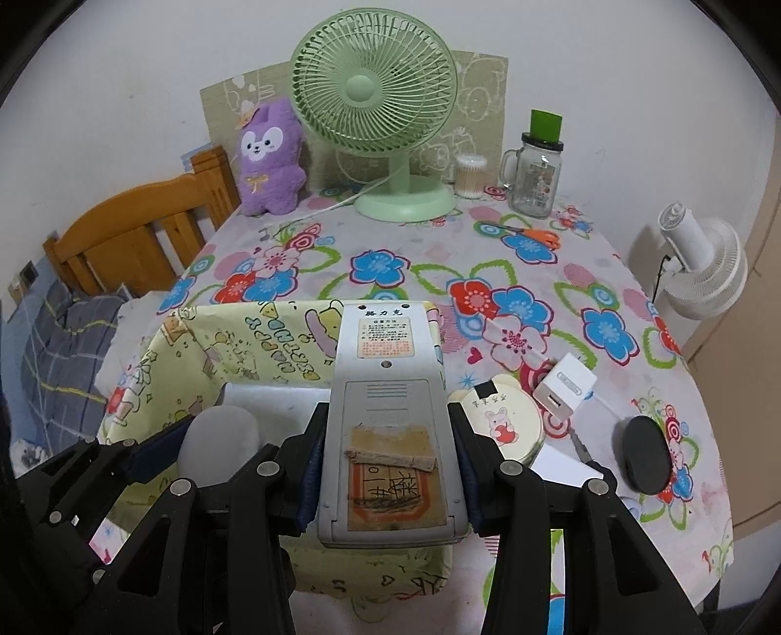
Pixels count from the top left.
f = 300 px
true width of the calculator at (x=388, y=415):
4 cm.
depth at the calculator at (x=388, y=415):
10 cm.
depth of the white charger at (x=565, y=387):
21 cm.
